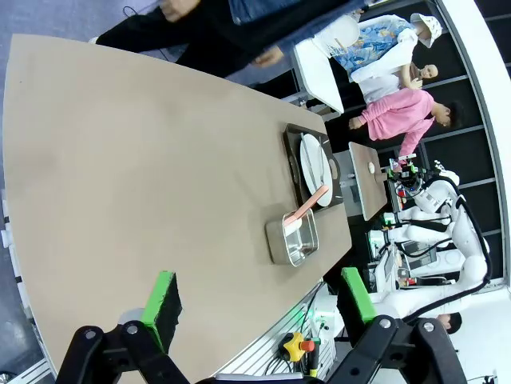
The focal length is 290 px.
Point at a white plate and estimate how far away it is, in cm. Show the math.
Location: (309, 142)
Edges: (305, 134), (327, 205)
Apparent span = sqrt((327 - 305)^2 + (205 - 134)^2) = 74 px
Actual span ≈ 25.3 cm
Distance = focal length * actual span / apparent span = 290 * 25.3 / 74 = 99.1 cm
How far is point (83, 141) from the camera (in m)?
0.354
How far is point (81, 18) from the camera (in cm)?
120.8
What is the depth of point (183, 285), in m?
0.454
